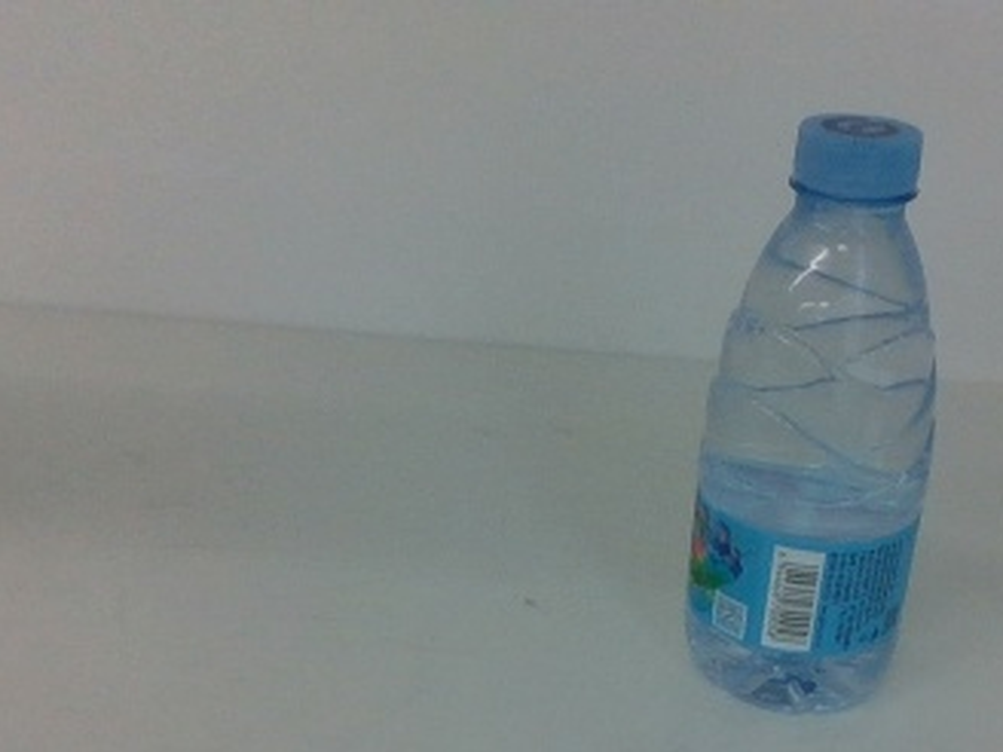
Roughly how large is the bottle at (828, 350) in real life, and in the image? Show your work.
Real span ~ 16.9 cm
Opposite edges: (781, 711), (860, 117)
Span in pixels = sqrt((860 - 781)**2 + (711 - 117)**2) = 599 px
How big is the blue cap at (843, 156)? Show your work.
Real span ~ 3.2 cm
Opposite edges: (795, 153), (920, 163)
Span in pixels = sqrt((920 - 795)**2 + (163 - 153)**2) = 125 px
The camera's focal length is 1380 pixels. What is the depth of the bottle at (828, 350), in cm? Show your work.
Distance = focal length * real span / span in pixels = 1380 * 16.9 / 599 = 38.9 cm
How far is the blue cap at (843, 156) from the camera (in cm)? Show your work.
Distance = focal length * real span / span in pixels = 1380 * 3.2 / 125 = 35.3 cm
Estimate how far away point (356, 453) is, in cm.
53.2
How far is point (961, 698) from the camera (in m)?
0.431
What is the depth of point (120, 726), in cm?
38.3
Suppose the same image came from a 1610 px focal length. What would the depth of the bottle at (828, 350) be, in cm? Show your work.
Distance = focal length * real span / span in pixels = 1610 * 16.9 / 599 = 45.4 cm
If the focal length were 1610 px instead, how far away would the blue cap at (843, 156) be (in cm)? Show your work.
Distance = focal length * real span / span in pixels = 1610 * 3.2 / 125 = 41.2 cm
